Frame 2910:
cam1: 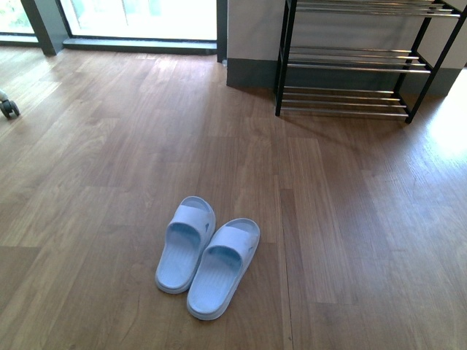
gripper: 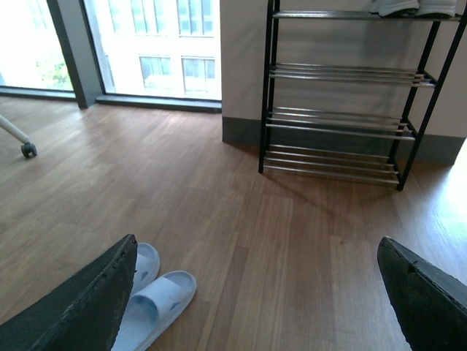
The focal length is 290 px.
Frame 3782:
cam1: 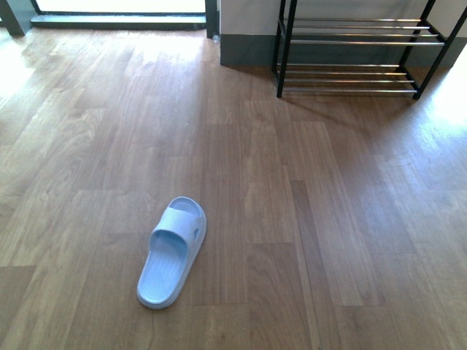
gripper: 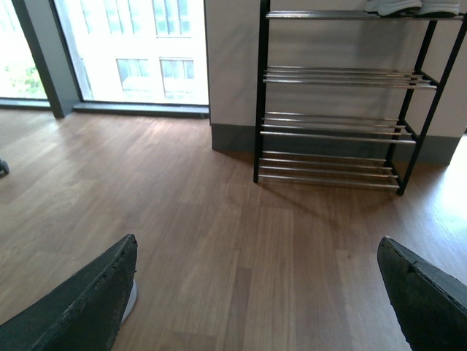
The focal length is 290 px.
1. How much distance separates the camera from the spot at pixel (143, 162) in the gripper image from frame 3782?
approximately 117.4 cm
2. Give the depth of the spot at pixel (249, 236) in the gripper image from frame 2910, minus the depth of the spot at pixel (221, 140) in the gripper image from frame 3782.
-43.8 cm
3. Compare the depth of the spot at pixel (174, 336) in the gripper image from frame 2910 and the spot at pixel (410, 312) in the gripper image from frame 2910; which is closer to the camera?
the spot at pixel (410, 312) in the gripper image from frame 2910
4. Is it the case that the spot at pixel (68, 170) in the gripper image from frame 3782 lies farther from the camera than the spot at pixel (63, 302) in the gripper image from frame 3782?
yep
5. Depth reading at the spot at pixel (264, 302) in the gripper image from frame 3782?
approximately 64.1 cm
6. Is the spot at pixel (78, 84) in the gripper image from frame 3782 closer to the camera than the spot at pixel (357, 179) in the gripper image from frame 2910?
nope
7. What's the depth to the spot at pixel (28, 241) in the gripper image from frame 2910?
approximately 79.5 cm
